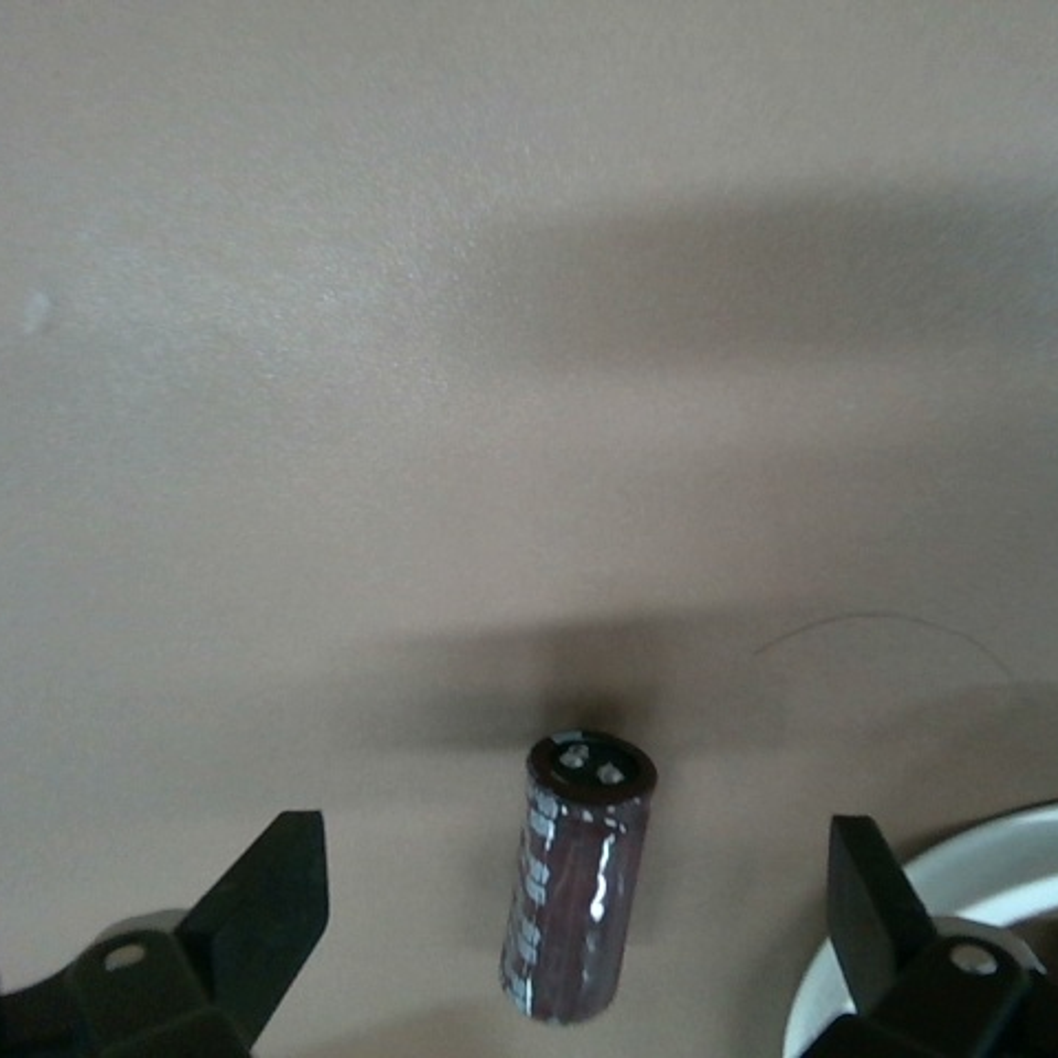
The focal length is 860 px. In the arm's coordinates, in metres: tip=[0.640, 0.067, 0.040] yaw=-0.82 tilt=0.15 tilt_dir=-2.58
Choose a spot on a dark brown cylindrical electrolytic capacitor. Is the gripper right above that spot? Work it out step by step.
Dark brown cylindrical electrolytic capacitor: at (591, 781)
Where the gripper would land: (584, 811)
Error right in the image ≈ 0.001 m
Error up in the image ≈ 0.003 m
Image right, in the arm's axes = (cos(yaw), sin(yaw)) = (cos(-0.82), sin(-0.82)) = (0.682, -0.731)
Image up, in the arm's axes = (-sin(yaw), cos(yaw)) = (0.731, 0.682)
Move = error right · image right + error up · image up = 0.001 · (0.682, -0.731) + 0.003 · (0.731, 0.682) = (0.003, 0.001) m
Goal = tip + move = (0.640, 0.067) + (0.003, 0.001) = (0.643, 0.068) m
Distance to move = √(0.003² + 0.001²) = 0.003 m
Lined up (within 0.02 m)? 0.003 < 0.02, so yes
